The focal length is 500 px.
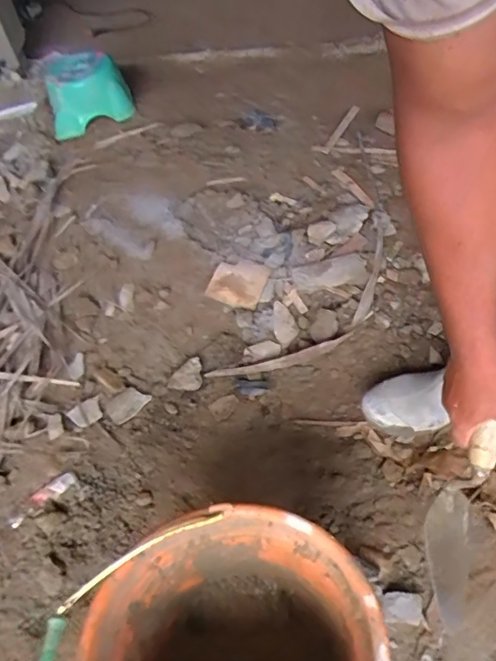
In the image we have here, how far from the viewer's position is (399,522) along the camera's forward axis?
2.493 ft

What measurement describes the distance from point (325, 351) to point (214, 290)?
0.848ft

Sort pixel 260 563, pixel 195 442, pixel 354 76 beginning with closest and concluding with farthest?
1. pixel 260 563
2. pixel 195 442
3. pixel 354 76

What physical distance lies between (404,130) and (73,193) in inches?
38.76

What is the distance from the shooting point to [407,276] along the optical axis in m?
1.002

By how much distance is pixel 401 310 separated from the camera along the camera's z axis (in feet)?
3.171

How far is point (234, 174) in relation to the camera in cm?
122.2

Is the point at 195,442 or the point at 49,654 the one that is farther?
the point at 195,442

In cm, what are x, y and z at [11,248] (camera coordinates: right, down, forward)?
(-52.6, -18.3, 112.2)

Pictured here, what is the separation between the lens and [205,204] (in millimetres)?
1141

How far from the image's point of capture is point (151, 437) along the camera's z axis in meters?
0.882

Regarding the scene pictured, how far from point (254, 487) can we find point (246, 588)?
0.161m

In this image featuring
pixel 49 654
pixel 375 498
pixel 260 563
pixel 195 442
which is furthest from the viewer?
pixel 195 442

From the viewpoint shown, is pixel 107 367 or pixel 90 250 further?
pixel 90 250

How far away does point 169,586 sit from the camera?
63.9 cm

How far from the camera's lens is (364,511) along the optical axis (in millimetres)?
772

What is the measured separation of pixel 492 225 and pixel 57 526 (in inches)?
29.33

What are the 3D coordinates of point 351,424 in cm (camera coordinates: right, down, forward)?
(17.6, 15.9, 85.6)

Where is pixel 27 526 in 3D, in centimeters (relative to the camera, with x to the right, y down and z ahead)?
(-35.1, 31.2, 80.2)

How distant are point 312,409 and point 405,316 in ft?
0.860

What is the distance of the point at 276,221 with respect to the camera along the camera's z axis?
1103 mm

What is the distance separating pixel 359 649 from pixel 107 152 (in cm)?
119.6
